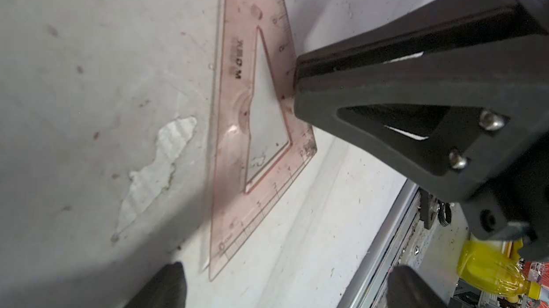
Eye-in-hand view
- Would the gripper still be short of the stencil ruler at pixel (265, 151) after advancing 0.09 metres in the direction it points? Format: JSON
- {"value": false}
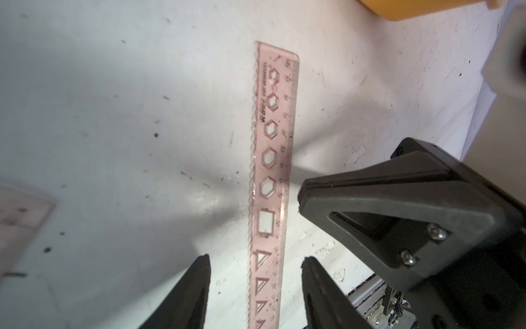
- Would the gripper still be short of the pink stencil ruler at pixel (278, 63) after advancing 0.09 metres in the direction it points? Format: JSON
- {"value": false}
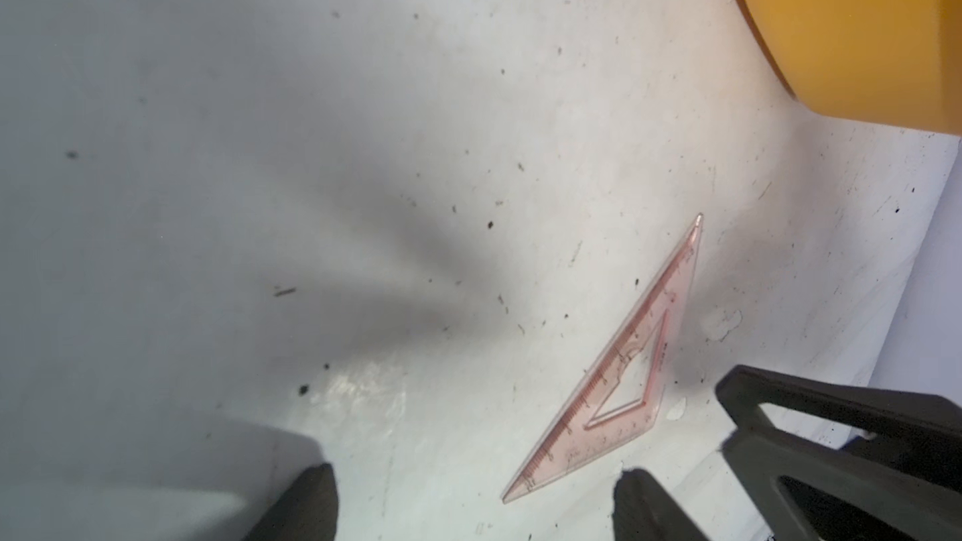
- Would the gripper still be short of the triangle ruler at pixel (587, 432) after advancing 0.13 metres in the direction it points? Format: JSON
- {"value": false}
